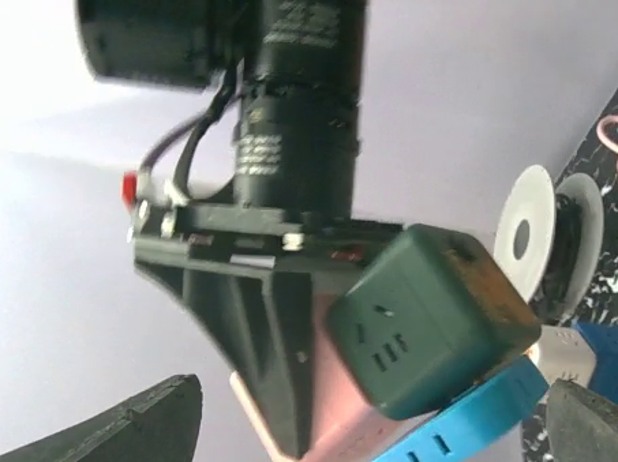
Along the tool's pointing axis, how far past the tip is the pink plug at (322, 425)? Round it.
Answer: 4 cm
Am I to the right of the pink plug at (322, 425), meaning I should slide left? Answer yes or no.
Answer: yes
